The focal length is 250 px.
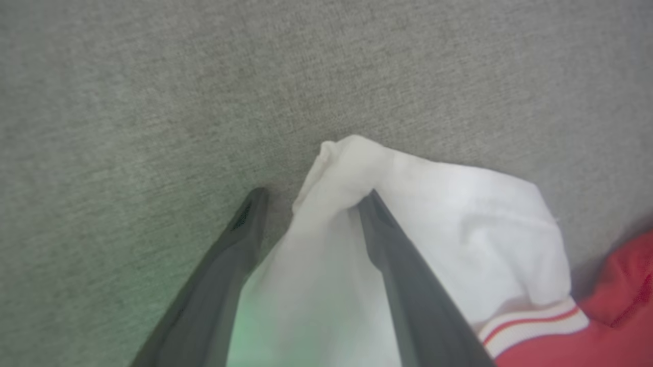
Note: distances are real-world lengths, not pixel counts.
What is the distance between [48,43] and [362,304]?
149mm

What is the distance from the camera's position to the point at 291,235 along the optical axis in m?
0.099

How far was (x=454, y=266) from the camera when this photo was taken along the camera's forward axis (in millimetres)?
108

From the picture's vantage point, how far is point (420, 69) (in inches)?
3.96

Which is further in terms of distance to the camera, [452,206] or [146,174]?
[452,206]

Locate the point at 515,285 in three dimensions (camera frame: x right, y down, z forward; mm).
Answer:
(88, 52, 113)

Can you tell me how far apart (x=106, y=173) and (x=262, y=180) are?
53 millimetres

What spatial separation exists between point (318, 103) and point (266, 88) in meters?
0.020

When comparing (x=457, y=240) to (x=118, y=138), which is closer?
(x=118, y=138)

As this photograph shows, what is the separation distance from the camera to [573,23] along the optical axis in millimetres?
113

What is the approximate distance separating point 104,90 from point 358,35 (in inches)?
3.65

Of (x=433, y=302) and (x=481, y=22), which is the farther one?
(x=481, y=22)

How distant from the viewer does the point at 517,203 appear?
0.112 meters

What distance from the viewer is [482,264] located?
0.110m

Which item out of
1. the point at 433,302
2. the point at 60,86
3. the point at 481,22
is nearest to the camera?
the point at 433,302

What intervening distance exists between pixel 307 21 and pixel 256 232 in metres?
0.079

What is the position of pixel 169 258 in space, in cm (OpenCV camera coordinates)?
(-5.7, 3.1, 9.0)

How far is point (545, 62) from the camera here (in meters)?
0.111

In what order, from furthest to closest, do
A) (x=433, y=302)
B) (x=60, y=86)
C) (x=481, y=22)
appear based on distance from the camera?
(x=481, y=22)
(x=60, y=86)
(x=433, y=302)

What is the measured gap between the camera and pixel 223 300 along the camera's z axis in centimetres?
6.5

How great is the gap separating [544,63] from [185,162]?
0.159 metres

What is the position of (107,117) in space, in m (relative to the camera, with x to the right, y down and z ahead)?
(-0.075, -0.020, 0.084)

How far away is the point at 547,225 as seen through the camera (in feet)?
0.382
